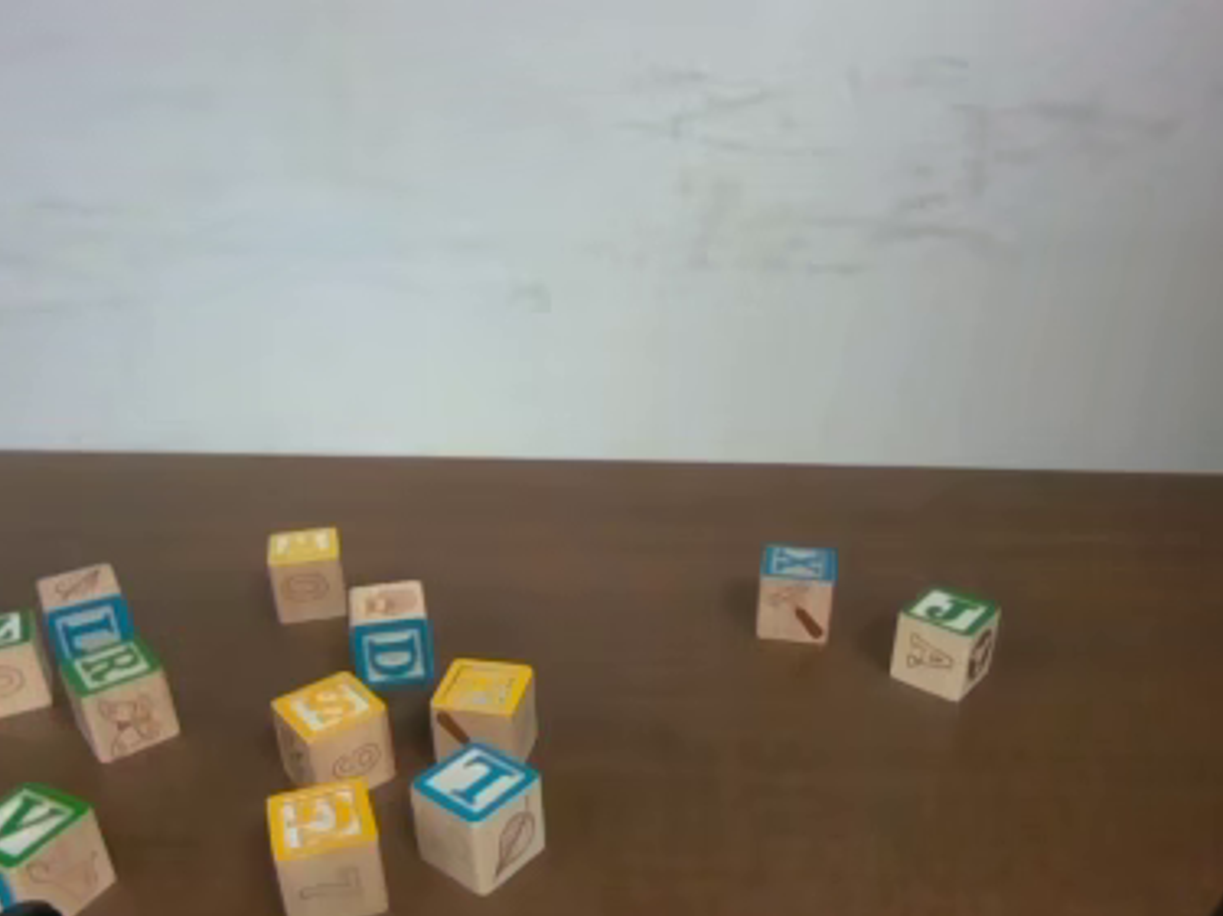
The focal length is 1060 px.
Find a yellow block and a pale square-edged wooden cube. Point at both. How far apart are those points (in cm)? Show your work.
Yellow block: pixel (324, 813), depth ≈ 32.1 cm
Pale square-edged wooden cube: pixel (34, 836), depth ≈ 31.5 cm
Gap across the image ≈ 8.6 cm
Depth gap = 32.1 - 31.5 = 0.6 cm
Straight-line distance = √(gap across the image² + depth gap²) = √(8.6² + 0.6²) = 8.6 cm
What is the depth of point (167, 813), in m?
0.37
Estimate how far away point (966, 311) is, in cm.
57.0
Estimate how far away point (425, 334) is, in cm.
60.3
